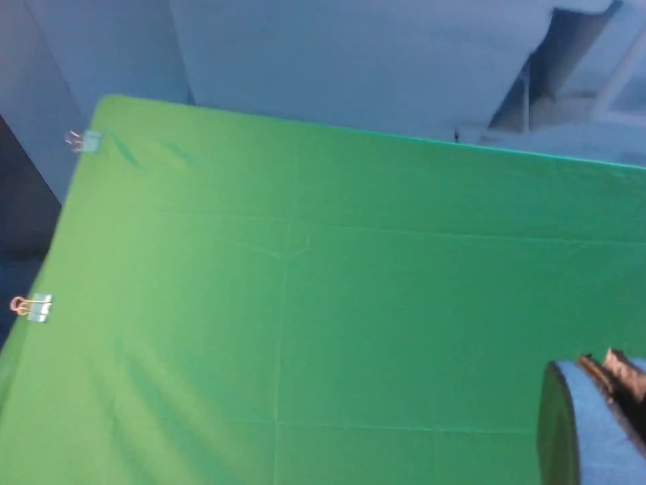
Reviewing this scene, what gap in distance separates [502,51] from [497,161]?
315 millimetres

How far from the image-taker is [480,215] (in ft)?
1.62

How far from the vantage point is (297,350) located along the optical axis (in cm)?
44.7

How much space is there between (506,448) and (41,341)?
337 mm

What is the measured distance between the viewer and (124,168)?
0.49 m

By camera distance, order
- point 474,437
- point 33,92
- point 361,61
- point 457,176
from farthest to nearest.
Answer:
point 361,61 > point 33,92 > point 457,176 > point 474,437

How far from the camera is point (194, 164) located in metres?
0.50

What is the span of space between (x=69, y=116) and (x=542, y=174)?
0.51m

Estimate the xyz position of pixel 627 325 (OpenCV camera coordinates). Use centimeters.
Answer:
(24.1, 6.6, 46.7)

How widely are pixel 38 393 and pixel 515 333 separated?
0.34 m

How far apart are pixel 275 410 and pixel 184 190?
186 millimetres

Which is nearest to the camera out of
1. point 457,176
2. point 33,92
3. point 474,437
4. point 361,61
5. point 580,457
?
point 580,457

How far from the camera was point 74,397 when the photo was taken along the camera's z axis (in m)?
0.43

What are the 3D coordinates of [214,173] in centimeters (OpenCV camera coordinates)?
(-8.6, -5.5, 49.7)

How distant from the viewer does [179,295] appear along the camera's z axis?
0.46 meters

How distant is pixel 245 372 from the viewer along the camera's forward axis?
439 millimetres

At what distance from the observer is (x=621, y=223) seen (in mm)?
499

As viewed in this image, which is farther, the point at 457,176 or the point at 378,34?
the point at 378,34

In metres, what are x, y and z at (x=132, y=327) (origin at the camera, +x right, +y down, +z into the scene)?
(-0.137, 0.061, 0.450)

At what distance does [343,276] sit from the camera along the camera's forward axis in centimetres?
47.0

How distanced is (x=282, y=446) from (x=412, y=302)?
142mm

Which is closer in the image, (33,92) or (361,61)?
(33,92)

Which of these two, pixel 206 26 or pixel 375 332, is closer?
pixel 375 332
